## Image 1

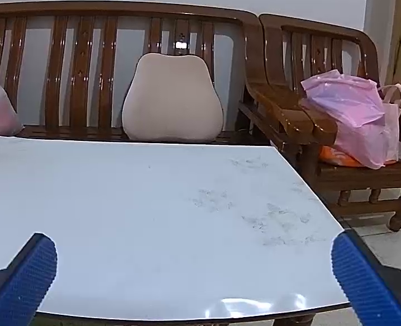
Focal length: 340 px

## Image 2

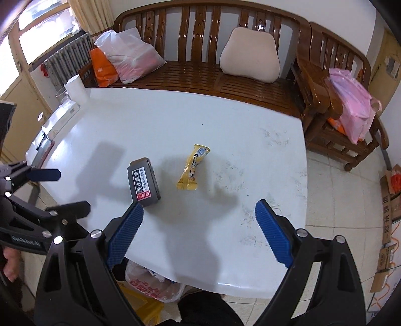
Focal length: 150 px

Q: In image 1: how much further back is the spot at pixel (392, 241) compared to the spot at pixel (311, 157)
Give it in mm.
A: Around 203 millimeters.
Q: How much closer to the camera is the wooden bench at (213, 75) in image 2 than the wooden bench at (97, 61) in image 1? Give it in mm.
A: 524 millimeters.
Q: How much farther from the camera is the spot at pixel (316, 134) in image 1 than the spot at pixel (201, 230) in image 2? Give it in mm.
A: 789 millimeters.
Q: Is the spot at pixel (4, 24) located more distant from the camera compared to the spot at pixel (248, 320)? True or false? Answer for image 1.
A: True.
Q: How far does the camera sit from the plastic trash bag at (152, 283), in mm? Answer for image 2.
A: Around 470 millimeters.
